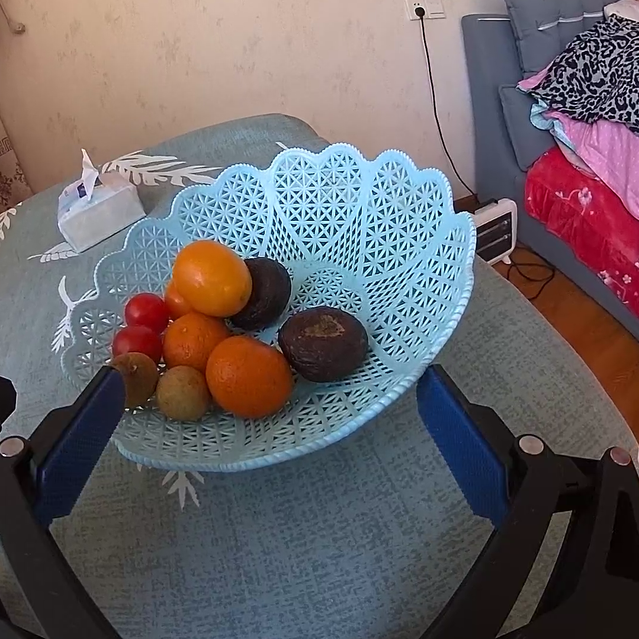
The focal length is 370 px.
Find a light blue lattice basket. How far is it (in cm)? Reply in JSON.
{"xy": [368, 239], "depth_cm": 21.8}
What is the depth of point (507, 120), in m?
1.06
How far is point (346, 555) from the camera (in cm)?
10.0
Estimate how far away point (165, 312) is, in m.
0.20
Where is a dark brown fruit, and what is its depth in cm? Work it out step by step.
Location: (323, 343)
Opposite edges: (286, 358), (364, 327)
Size in the image = √((364 - 286)² + (358 - 327)²) = 84 px
Physical size ≈ 3.9 cm
Distance from the camera = focal length · physical size / size in the image = 370 · 3.9 / 84 = 17.2 cm
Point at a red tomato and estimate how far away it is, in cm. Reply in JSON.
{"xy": [145, 308], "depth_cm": 19.5}
